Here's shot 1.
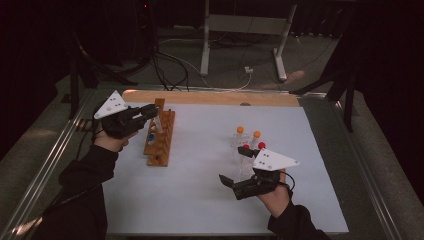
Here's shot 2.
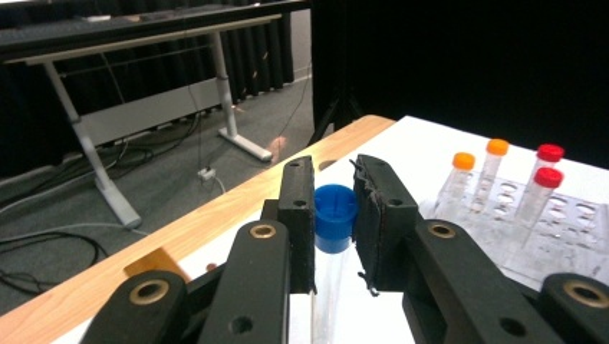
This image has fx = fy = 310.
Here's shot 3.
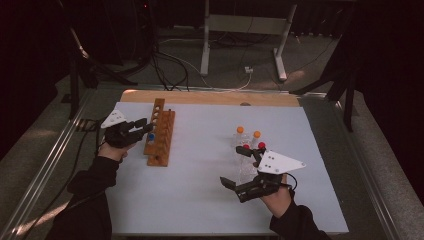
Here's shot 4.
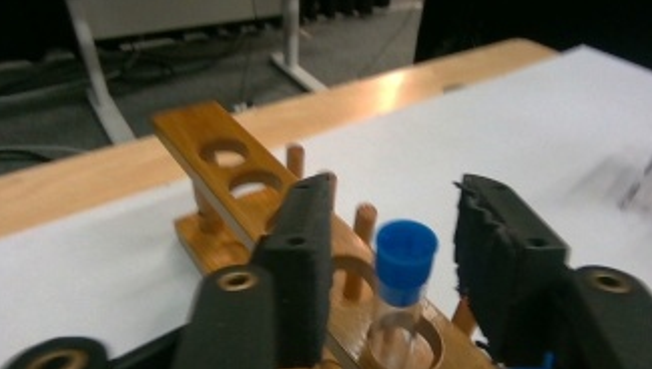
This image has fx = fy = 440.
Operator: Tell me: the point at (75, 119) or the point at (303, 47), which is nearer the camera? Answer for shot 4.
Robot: the point at (75, 119)
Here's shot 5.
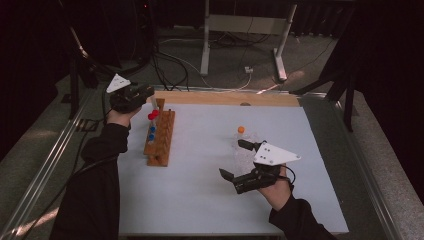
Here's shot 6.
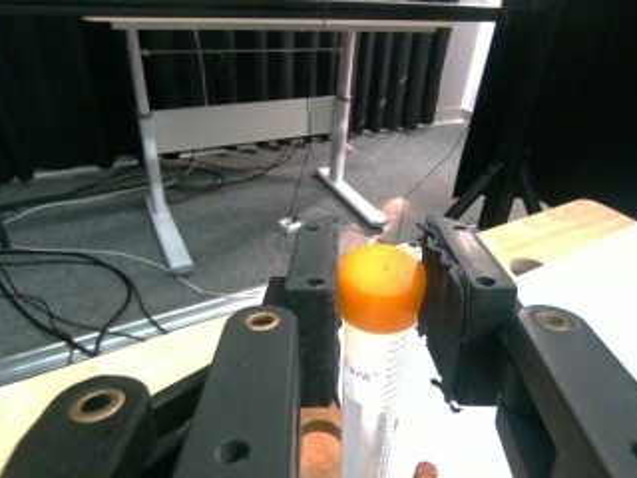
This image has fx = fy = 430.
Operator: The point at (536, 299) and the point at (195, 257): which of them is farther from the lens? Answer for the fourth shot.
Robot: the point at (195, 257)
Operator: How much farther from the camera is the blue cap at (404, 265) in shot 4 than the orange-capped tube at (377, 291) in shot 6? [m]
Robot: 0.03 m
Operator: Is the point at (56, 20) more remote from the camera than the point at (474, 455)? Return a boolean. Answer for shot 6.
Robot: true
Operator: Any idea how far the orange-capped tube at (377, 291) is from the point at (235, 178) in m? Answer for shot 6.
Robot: 1.92 m
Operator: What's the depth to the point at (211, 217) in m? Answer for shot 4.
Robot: 0.26 m
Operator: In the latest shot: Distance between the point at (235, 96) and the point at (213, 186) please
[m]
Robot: 0.41 m
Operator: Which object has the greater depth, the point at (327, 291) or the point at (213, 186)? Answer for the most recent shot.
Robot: the point at (213, 186)
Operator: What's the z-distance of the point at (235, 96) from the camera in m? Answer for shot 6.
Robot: 1.92 m
